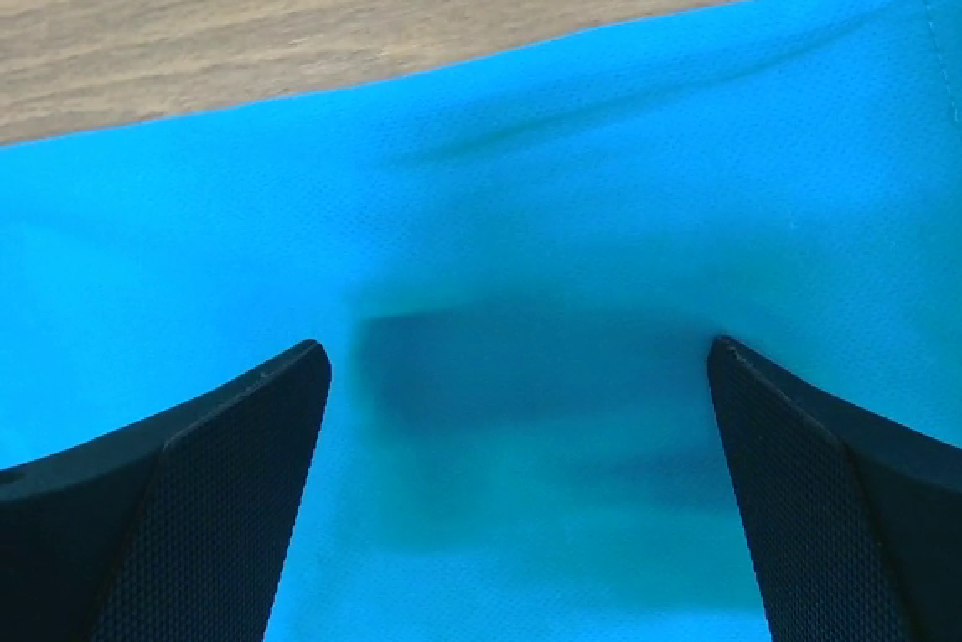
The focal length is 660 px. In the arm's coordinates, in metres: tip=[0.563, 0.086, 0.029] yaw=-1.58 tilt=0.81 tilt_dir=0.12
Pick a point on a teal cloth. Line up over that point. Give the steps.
Teal cloth: at (515, 238)
Going straight down, the gripper lands at: (520, 346)
Offset right in the picture ~ -0.001 m
Offset up in the picture ~ 0.026 m
Picture right, in the arm's axes = (cos(yaw), sin(yaw)) = (cos(-1.58), sin(-1.58)) = (-0.009, -1.000)
Picture up, in the arm's axes = (-sin(yaw), cos(yaw)) = (1.000, -0.009)
Move = offset right * picture right + offset up * picture up = -0.001 * (-0.009, -1.000) + 0.026 * (1.000, -0.009) = (0.026, 0.001) m
New position = tip + move = (0.563, 0.086) + (0.026, 0.001) = (0.589, 0.087) m
Distance to move = sqrt(0.026**2 + 0.001**2) = 0.026 m
Lined up to begin with (within 0.02 m)? 0.026 >= 0.02, so no
